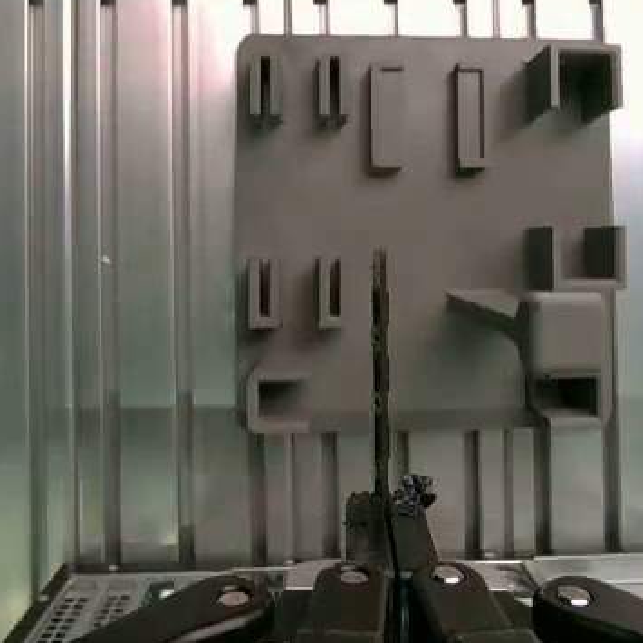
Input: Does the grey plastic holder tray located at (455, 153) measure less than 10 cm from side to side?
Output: No.
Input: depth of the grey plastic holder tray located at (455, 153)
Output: 39.8 cm.
